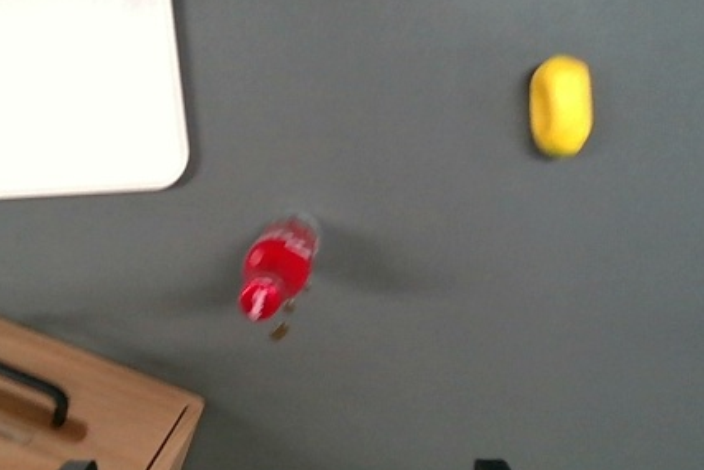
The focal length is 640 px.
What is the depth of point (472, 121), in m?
0.570
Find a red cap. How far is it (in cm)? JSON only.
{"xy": [262, 294], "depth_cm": 43.2}
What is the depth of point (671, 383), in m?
0.621
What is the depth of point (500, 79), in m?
0.560
